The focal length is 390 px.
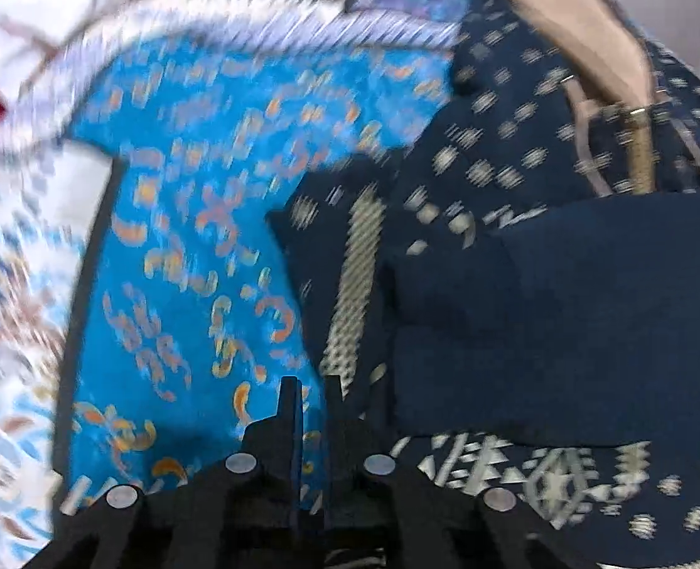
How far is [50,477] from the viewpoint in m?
0.079

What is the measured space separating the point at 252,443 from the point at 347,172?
0.134m

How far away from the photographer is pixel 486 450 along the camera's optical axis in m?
0.136

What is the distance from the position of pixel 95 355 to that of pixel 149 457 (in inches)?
1.55

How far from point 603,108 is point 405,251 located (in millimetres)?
160

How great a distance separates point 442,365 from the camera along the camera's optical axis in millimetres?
142

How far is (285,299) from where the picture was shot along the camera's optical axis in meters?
0.174

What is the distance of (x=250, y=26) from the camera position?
0.220 metres

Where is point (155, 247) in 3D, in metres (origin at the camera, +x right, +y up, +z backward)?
(-0.077, 0.015, -0.139)

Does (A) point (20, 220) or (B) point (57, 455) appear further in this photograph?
(A) point (20, 220)

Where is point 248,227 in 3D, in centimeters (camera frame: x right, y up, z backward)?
(-4.7, 2.7, -17.3)

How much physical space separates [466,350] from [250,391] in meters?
0.088

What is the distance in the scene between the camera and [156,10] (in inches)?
8.84

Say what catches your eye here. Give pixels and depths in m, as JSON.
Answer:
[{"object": "patchwork bed cover", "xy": [201, 200], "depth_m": 0.163}]

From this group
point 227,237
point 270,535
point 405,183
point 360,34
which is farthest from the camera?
point 360,34

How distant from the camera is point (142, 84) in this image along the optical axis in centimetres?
17.0

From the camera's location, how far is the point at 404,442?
0.468 ft

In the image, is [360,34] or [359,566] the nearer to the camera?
[359,566]
